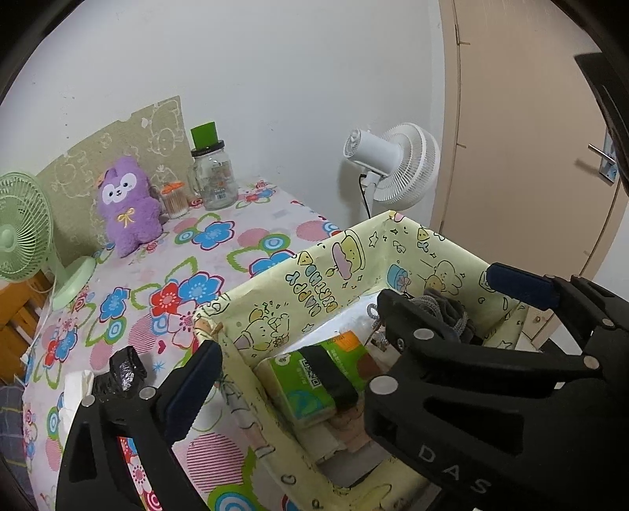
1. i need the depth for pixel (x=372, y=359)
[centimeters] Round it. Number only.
17
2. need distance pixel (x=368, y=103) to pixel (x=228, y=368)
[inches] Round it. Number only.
34
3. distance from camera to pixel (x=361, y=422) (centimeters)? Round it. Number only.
16
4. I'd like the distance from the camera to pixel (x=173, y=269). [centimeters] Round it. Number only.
34
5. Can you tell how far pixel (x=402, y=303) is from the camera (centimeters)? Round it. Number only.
10
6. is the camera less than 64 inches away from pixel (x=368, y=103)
yes
